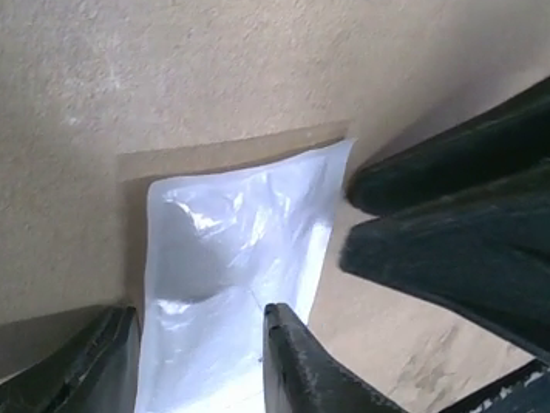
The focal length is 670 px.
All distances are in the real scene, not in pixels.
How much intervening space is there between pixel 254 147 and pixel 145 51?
39 mm

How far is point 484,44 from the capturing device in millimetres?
191

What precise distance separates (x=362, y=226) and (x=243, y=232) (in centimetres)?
2.8

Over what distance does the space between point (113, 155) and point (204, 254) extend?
0.036 meters

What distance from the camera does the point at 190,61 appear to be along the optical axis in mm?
129

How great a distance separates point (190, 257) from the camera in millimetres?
151

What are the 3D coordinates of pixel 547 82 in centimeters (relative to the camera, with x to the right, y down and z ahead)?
(6.3, -2.9, 15.7)

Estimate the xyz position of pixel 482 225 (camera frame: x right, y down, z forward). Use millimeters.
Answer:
(44, 4, 145)

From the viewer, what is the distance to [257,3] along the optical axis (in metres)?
0.133

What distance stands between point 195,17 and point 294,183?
50 mm

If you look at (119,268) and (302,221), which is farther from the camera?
(302,221)

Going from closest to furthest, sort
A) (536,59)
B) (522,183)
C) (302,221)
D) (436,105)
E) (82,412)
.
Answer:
(82,412) → (522,183) → (302,221) → (436,105) → (536,59)

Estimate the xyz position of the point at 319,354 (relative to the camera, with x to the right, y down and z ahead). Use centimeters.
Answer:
(0.7, 2.4, 11.0)

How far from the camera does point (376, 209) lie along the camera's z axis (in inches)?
7.20

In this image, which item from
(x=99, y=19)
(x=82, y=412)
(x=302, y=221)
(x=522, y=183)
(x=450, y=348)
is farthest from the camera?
(x=450, y=348)

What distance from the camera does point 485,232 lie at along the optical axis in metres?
0.147

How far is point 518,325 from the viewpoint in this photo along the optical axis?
6.27 inches

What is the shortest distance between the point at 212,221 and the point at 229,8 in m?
0.047

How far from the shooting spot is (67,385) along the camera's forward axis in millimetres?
93

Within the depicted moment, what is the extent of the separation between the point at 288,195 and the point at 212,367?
5.1 cm

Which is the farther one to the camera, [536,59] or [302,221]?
[536,59]

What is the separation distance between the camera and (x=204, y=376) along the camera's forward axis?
6.87 inches
